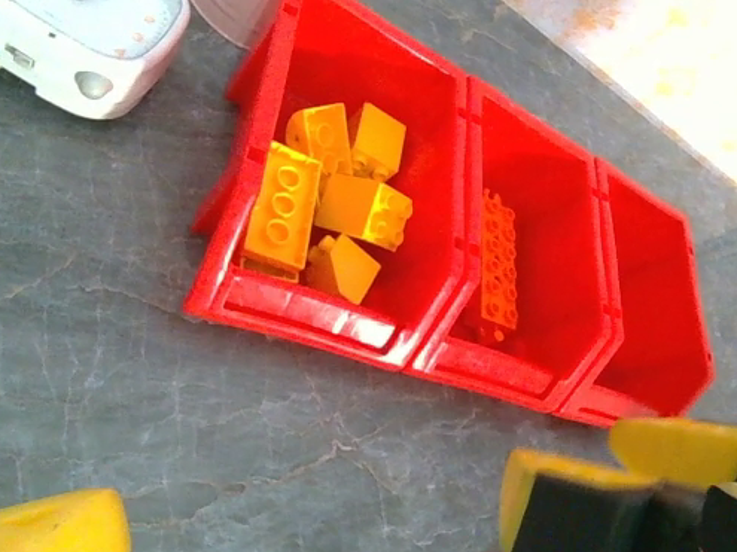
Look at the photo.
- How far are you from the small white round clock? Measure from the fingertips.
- around 27.9 centimeters
